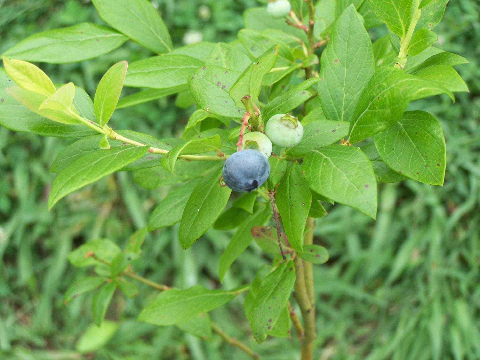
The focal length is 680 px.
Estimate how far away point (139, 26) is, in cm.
30.2
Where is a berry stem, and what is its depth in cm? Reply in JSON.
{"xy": [243, 129], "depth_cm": 20.7}
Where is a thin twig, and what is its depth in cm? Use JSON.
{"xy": [276, 221], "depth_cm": 22.4}
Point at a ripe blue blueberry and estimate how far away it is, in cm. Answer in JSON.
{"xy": [245, 170], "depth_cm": 20.2}
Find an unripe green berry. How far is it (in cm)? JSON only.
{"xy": [284, 130], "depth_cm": 21.4}
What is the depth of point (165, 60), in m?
0.27
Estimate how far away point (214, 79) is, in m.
0.23
